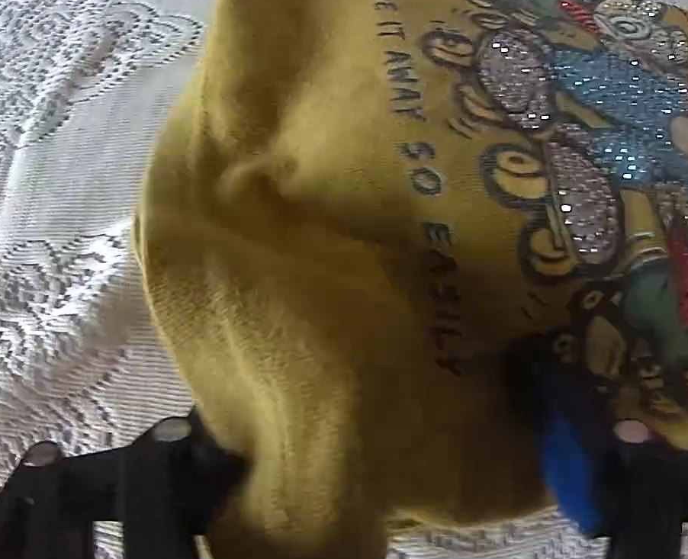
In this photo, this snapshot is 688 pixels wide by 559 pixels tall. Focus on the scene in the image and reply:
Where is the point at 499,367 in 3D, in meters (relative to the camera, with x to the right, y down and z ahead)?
(0.037, 0.022, 0.108)

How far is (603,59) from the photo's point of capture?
0.148 m

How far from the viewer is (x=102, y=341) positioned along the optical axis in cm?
12.6

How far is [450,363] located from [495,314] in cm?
1.7

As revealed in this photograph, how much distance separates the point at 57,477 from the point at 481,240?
4.26 inches

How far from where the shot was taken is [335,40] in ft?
0.470

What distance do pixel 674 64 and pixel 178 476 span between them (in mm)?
232

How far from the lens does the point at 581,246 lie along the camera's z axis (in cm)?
11.3

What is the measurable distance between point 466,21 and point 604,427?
14.2 cm

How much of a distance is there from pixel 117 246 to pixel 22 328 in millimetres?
44

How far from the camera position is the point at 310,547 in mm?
82

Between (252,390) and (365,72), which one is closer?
(252,390)

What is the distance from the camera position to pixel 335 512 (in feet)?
0.276

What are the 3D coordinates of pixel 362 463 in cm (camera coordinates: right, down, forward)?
(0.3, 3.6, 8.8)

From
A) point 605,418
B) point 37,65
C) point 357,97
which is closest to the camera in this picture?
point 605,418

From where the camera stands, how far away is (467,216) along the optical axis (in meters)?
0.115

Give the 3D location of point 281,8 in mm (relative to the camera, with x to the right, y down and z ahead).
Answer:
(-25, -97, 149)

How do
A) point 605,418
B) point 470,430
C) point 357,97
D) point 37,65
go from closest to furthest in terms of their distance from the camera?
point 605,418 → point 470,430 → point 357,97 → point 37,65

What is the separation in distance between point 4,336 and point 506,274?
0.156m

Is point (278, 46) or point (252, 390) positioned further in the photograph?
point (278, 46)

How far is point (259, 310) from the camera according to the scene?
0.318 feet

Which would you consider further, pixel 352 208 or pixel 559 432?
pixel 352 208

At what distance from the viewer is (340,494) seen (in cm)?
8.5
